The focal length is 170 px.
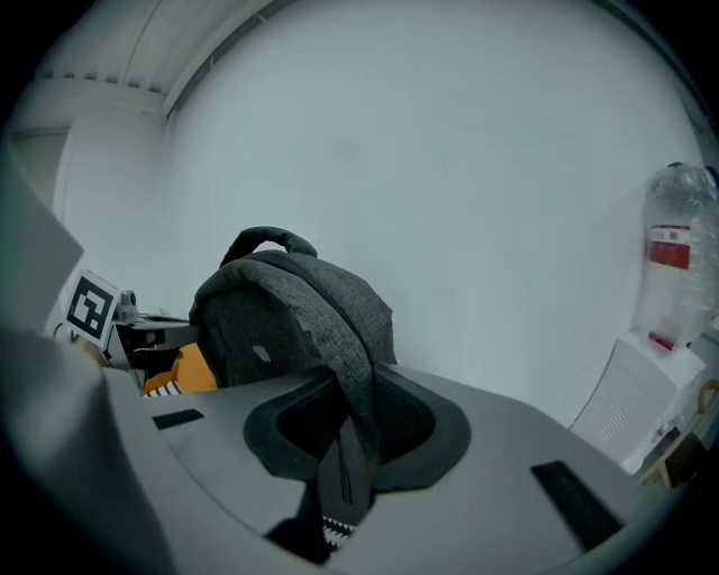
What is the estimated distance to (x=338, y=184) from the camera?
38.5 centimetres

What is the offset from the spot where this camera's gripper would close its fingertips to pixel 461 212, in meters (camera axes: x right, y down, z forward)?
(0.216, -0.201, 0.204)

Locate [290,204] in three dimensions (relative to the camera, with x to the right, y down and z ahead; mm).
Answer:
(-203, -226, 444)

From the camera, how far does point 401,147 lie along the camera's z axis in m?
0.316

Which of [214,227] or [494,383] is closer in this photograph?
[494,383]

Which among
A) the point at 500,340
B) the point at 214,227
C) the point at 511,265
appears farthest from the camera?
the point at 214,227

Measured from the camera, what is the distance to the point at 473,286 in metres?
0.334

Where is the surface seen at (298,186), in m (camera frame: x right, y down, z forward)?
(-0.175, -0.270, 0.423)

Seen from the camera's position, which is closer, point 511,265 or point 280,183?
point 511,265

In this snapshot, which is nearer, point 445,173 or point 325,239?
point 445,173

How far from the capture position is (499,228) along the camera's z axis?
28.9 centimetres

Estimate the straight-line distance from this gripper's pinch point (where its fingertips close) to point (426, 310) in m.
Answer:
0.319

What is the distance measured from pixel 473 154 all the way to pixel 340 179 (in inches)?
12.15

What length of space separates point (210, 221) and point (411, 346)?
3.149ft

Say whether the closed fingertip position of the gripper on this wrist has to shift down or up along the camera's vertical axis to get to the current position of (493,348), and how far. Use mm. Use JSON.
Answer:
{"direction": "down", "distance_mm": 108}

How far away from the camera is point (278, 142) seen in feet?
1.352

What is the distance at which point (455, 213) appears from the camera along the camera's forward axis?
315 millimetres

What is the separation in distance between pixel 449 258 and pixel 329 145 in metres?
0.411

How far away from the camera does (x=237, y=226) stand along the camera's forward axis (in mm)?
541

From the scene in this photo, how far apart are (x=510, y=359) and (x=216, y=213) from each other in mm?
1161

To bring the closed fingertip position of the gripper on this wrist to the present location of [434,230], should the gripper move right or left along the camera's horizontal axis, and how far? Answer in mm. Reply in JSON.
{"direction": "right", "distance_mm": 163}

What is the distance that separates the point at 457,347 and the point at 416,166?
43.3 centimetres

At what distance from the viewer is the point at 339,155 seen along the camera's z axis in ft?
1.200

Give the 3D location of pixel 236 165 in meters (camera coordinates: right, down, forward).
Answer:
(-0.481, -0.456, 0.490)

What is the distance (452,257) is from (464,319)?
0.147 meters

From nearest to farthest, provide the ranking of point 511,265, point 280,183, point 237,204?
point 511,265
point 280,183
point 237,204

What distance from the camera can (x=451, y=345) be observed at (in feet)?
1.237
